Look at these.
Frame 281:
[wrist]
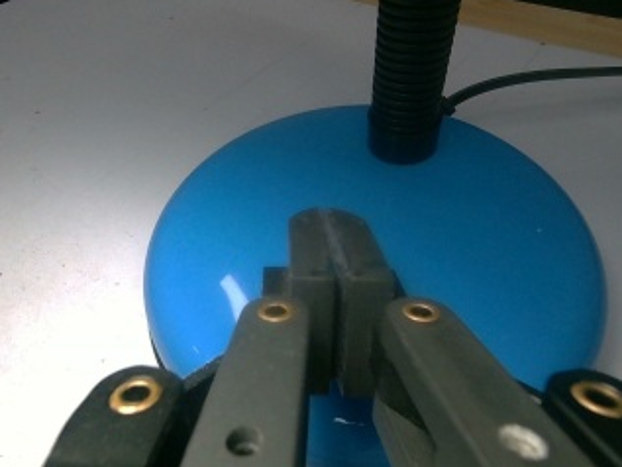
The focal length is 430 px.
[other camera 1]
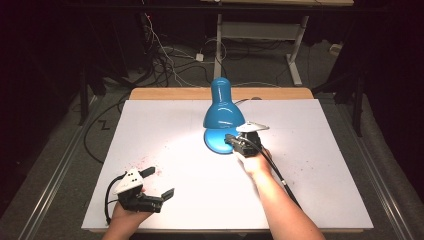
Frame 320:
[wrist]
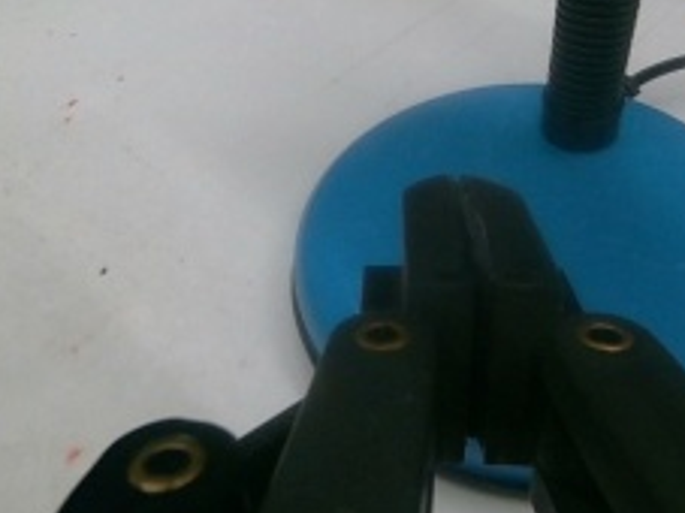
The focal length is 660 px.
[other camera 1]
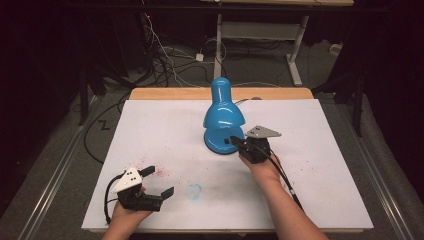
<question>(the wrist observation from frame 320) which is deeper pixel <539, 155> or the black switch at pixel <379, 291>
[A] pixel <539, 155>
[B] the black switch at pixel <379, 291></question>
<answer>A</answer>
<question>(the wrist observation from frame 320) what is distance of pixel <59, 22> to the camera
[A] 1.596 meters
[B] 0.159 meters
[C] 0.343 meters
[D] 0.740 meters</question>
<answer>C</answer>
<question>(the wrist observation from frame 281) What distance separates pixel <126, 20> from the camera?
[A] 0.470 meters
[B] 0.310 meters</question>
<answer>B</answer>
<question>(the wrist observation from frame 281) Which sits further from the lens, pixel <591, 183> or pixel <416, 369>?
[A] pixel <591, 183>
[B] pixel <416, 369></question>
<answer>A</answer>
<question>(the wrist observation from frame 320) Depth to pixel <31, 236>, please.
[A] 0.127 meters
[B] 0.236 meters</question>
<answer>B</answer>
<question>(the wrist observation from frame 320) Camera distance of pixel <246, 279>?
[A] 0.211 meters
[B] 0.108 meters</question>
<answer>A</answer>
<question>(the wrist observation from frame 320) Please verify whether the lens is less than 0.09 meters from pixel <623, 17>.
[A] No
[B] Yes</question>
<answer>A</answer>
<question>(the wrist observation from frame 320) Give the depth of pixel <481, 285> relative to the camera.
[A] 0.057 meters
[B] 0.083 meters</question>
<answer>B</answer>
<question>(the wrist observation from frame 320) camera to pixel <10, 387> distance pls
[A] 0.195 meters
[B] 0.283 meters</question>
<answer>A</answer>
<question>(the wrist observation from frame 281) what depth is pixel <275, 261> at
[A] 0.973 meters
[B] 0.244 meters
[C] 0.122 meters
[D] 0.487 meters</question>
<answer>C</answer>
